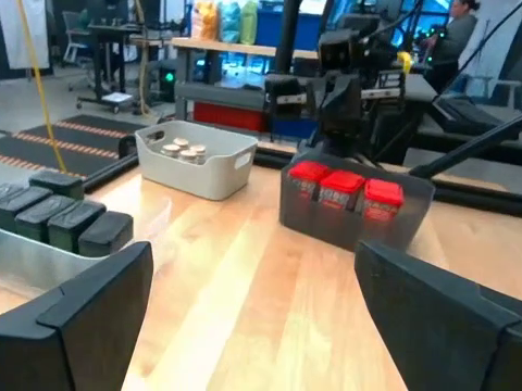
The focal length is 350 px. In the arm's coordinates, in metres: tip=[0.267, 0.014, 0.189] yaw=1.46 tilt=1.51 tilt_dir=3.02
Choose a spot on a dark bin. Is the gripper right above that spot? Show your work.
Dark bin: pixel (411, 212)
Spot straight below the gripper: below the image
Offset right in the image ~ 0.252 m
Offset up in the image ~ 0.314 m
Image right, in the arm's axes = (cos(yaw), sin(yaw)) = (cos(1.46), sin(1.46)) = (0.111, 0.994)
Image up, in the arm's axes = (-sin(yaw), cos(yaw)) = (-0.994, 0.111)
Move = offset right * image right + offset up * image up = 0.252 * (0.111, 0.994) + 0.314 * (-0.994, 0.111) = (-0.284, 0.285) m
New position = tip + move = (0.267, 0.014) + (-0.284, 0.285) = (-0.017, 0.299) m
Length of the move = sqrt((-0.284)**2 + 0.285**2) = 0.402 m
Lined up (within 0.02 m)? 0.402 >= 0.02, so no
